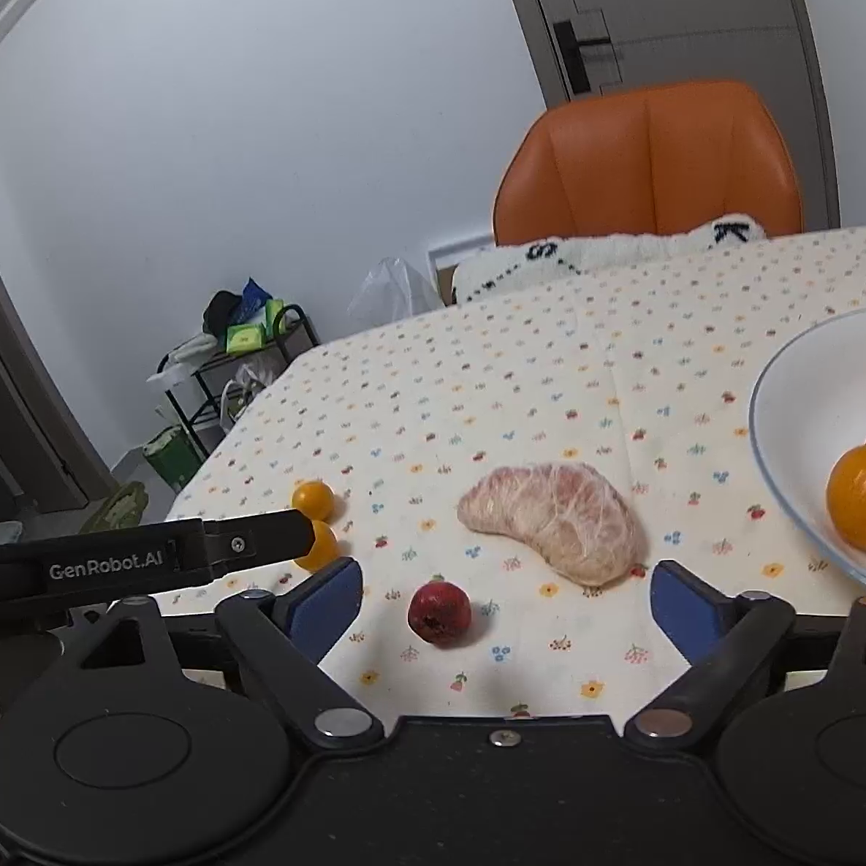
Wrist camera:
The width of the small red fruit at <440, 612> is 2.6 cm.
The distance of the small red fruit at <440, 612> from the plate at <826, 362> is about 21.1 cm.
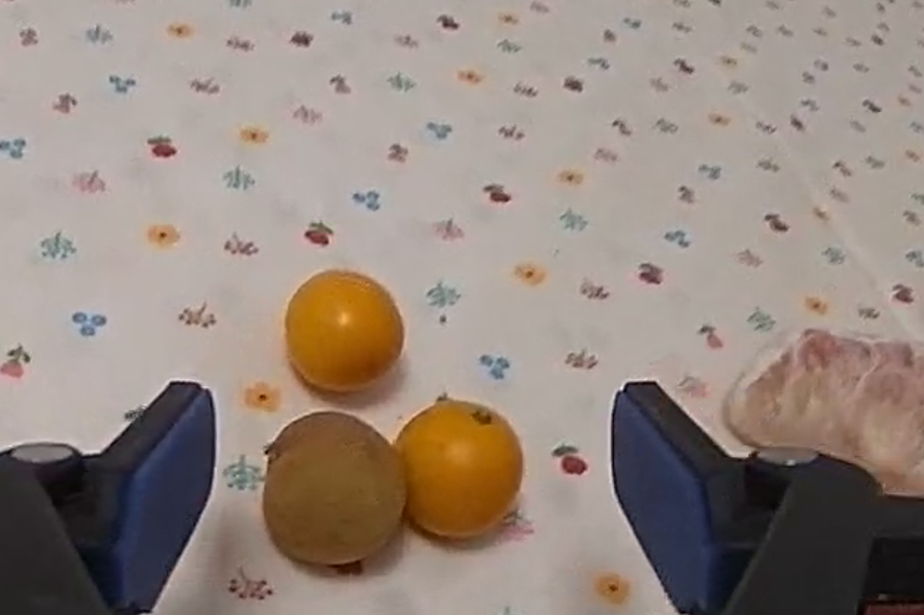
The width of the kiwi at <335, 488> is 2.5 cm.
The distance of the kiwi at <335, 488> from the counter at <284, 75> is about 15.7 cm.
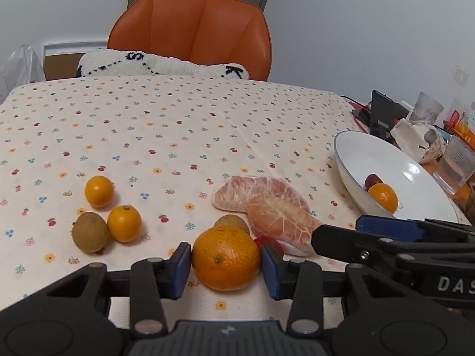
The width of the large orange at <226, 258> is 4.0 cm.
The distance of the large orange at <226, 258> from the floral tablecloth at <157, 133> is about 19.7 cm.
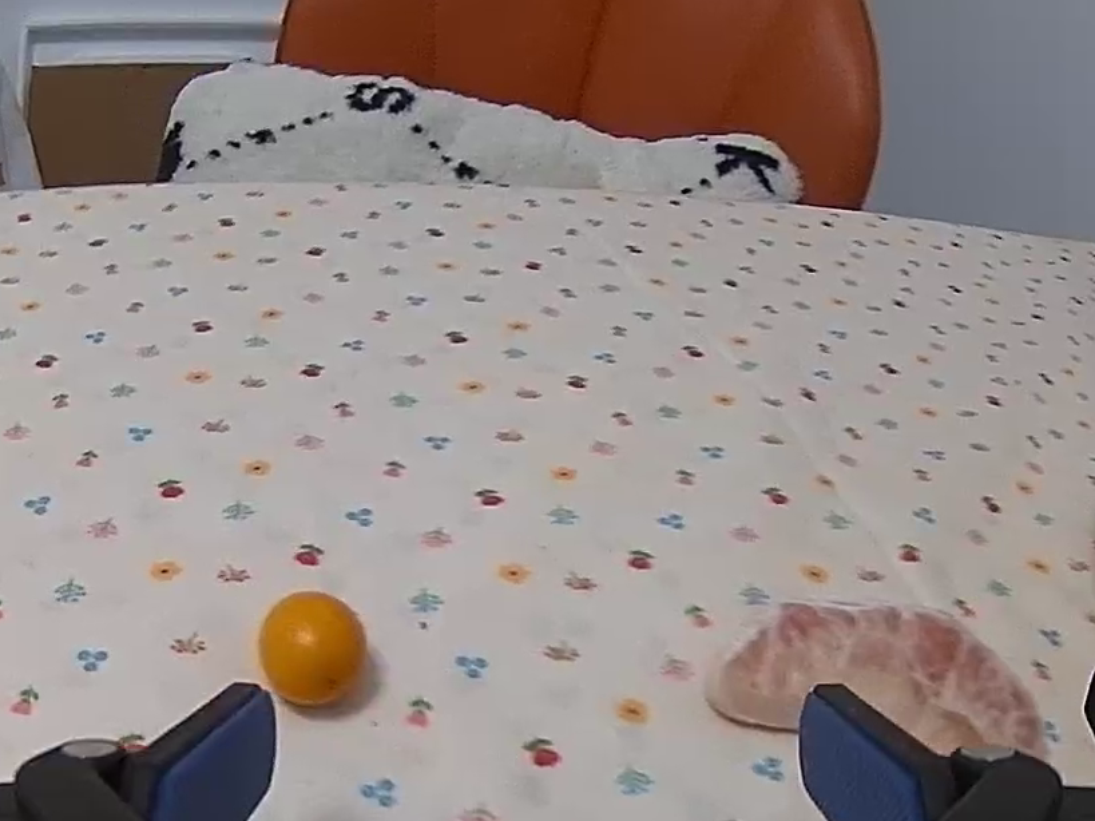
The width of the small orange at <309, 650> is 2.5 cm.
